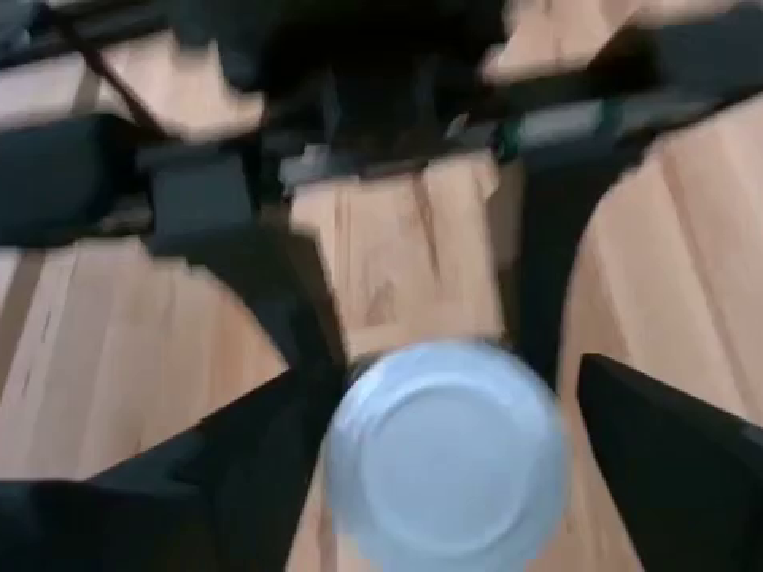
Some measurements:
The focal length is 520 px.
Q: Operator question: how far should I jog the arm left/right and up/down to center on the round lid?
A: Left 0.1 inches and down 0.2 inches
